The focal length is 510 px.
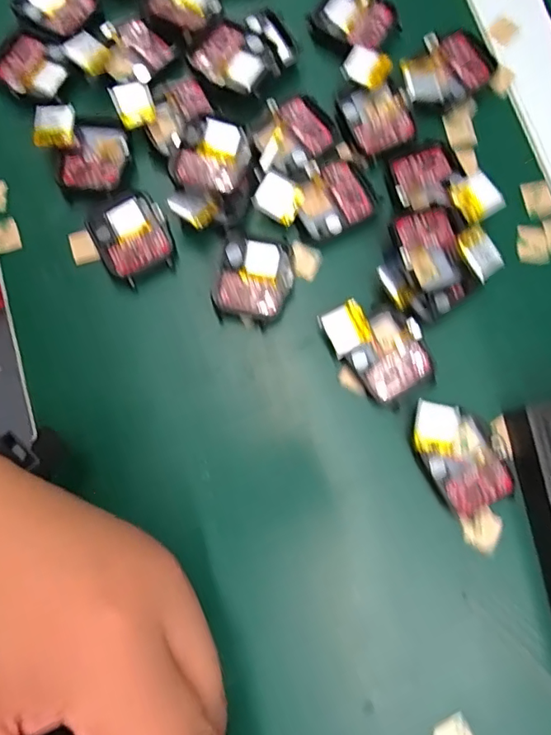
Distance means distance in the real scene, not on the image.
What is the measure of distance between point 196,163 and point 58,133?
3.05 inches

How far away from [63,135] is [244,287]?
0.424 feet

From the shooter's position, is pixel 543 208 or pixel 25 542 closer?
pixel 25 542

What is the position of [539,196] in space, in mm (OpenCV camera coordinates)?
(144, -93, 276)

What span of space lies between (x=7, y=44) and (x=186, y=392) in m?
0.223

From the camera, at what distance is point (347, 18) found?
288mm

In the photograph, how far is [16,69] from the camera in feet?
0.925

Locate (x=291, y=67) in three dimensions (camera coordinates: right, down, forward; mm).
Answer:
(9, -165, 279)

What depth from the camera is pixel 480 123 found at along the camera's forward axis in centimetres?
28.6

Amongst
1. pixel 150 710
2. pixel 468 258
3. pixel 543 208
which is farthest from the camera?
pixel 543 208

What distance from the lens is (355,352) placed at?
0.249 m

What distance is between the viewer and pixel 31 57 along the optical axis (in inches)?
11.12

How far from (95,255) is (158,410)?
0.090 m

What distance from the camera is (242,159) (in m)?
0.262

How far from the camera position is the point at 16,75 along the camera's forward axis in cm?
28.2

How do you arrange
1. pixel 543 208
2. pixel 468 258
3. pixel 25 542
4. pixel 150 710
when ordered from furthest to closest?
pixel 543 208 > pixel 468 258 > pixel 25 542 > pixel 150 710

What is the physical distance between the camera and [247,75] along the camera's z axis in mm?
270

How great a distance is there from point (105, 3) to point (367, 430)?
0.282 meters

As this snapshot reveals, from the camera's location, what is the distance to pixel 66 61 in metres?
0.284

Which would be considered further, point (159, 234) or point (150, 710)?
point (159, 234)

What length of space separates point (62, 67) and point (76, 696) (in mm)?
304

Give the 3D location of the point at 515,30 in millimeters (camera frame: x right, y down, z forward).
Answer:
(138, -193, 291)

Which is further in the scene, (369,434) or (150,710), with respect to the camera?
(369,434)
